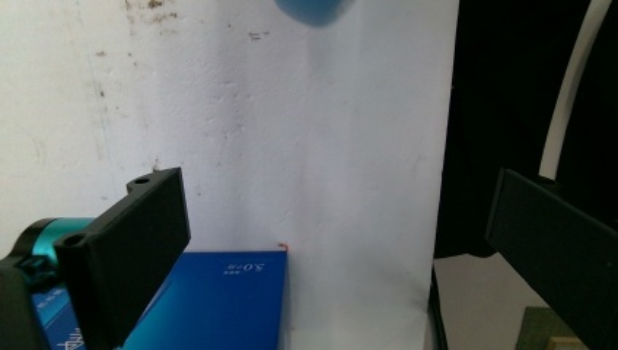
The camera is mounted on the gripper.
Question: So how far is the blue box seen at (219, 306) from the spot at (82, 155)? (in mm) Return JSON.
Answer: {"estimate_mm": 182}

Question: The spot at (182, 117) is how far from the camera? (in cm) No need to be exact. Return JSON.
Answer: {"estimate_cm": 27}

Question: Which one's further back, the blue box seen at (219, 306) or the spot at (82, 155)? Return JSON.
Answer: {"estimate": "spot at (82, 155)"}

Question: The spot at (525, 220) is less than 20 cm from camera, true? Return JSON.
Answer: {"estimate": true}

